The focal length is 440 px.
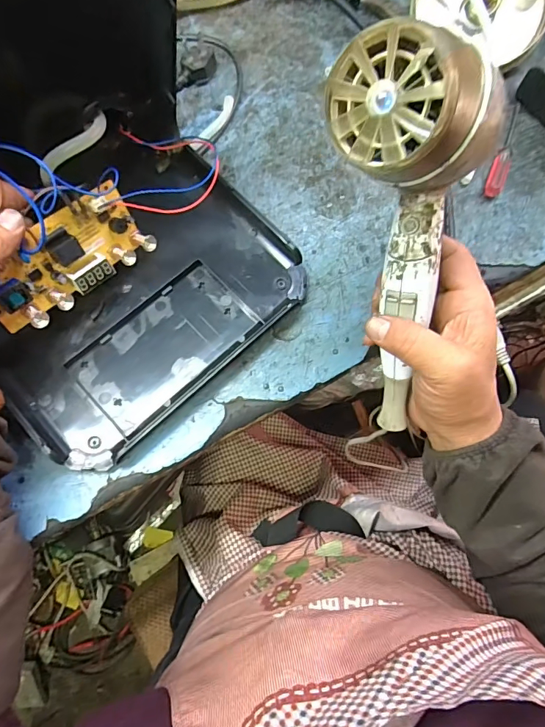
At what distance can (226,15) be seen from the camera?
491mm

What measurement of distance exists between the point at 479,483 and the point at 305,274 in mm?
217

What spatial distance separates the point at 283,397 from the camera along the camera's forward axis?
0.364m

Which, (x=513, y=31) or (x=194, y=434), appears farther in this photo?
(x=513, y=31)

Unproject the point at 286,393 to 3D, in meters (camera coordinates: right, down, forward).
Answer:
(0.011, 0.025, 0.365)

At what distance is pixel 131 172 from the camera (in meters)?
0.413

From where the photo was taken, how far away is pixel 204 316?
0.377 meters

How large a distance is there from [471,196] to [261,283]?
224 millimetres

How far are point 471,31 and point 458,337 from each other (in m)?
0.384

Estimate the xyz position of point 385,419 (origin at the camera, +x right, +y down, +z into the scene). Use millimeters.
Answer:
(88, 44, 342)

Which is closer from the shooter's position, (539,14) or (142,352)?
(142,352)

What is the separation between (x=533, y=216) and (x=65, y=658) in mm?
1206

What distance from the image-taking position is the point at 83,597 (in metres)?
1.028

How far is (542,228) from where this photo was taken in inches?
16.32

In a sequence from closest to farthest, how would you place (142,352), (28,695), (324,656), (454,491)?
1. (324,656)
2. (454,491)
3. (142,352)
4. (28,695)

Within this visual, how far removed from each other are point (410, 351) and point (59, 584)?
1082mm

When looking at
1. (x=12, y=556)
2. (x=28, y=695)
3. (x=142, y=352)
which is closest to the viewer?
(x=12, y=556)

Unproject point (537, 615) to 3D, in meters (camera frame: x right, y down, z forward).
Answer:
(0.196, 0.186, 0.323)

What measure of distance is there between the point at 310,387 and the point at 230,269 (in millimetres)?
126

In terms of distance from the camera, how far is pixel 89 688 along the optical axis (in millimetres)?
1003

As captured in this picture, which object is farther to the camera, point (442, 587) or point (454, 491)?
point (442, 587)

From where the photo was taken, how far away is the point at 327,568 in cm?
37.3

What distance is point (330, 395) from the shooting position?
94.4 centimetres
